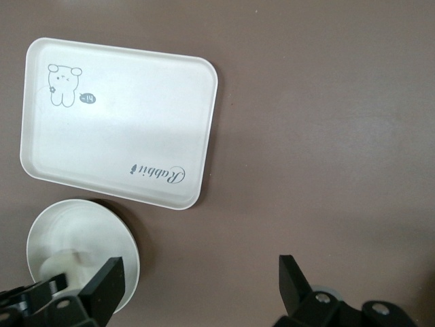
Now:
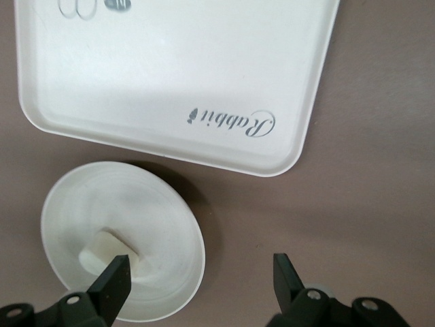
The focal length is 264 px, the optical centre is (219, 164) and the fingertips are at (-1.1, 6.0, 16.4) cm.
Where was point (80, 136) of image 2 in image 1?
[59, 181]
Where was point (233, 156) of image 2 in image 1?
[159, 196]
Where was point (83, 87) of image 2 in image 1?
[63, 149]
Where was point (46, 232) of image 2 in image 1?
[29, 248]
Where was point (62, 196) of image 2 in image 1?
[44, 223]
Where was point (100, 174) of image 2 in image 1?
[71, 208]
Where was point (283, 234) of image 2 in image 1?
[195, 250]
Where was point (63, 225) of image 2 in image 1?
[42, 243]
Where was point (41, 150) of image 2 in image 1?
[31, 191]
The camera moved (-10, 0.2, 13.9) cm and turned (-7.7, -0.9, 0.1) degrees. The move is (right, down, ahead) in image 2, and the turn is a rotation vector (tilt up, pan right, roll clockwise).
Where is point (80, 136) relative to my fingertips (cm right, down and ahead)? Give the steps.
In image 1: (59, 181)
Lens distortion: small, but the parallax is too slight for a reliable depth
Estimated depth ≈ 29.2 cm
Right of the camera = (x − centre x) × depth / focal length = (80 − 219) × 29.2 / 264 = -15.4 cm
Down from the camera = (y − centre y) × depth / focal length = (136 − 164) × 29.2 / 264 = -3.1 cm
Offset = (right, down, depth) − fingertips = (-15.4, -3.1, 29.2) − (-1.1, 6.0, 16.4) = (-14.3, -9.1, 12.8) cm
Between the fingers? no
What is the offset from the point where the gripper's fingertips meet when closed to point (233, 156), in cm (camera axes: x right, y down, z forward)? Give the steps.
In image 1: (159, 196)
Lens distortion: small
Without the rotation = (159, 196) rotated by (7.7, 0.9, -0.1) degrees = (164, 160)
Parallax in x = 164 − 233 = -69 px
Pixels from centre = 164 − 219 = -55 px
Depth = (focal length × move right − pixels from centre × move ahead) / parallax = (264 × (-10) − (-55) × 13.9) / (-69) = (-2640 − (-764.5)) / (-69) = -1875.5 / (-69) = 27.2 cm
Right of the camera = (x − centre x) × depth / focal length = (233 − 219) × 27.2 / 264 = 1.4 cm
Down from the camera = (y − centre y) × depth / focal length = (156 − 164) × 27.2 / 264 = -0.8 cm
Offset = (right, down, depth) − fingertips = (1.4, -0.8, 27.2) − (-1.1, 6.0, 16.4) = (2.5, -6.8, 10.8) cm
Between the fingers? no
